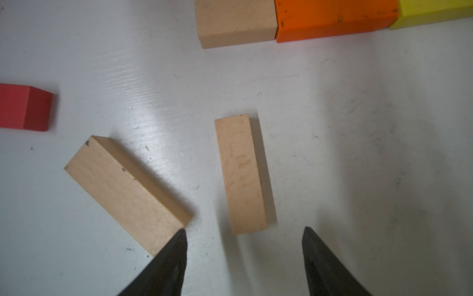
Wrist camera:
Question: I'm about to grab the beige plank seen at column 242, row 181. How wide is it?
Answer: ~2.4 cm

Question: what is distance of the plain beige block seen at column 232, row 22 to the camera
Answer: ~12.1 cm

